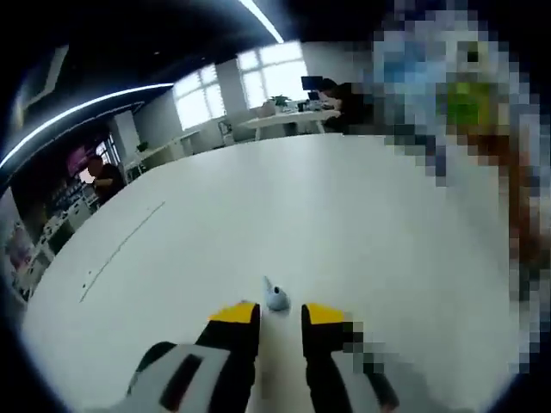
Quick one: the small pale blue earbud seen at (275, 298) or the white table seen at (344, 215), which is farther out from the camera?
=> The white table.
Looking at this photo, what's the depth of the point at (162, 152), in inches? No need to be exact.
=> 125 inches.
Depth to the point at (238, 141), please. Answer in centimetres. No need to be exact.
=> 275 centimetres.
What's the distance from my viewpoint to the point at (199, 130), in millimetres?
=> 4380 millimetres.
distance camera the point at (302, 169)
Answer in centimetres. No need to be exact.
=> 34 centimetres.
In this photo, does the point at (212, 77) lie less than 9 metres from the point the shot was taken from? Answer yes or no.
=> Yes.
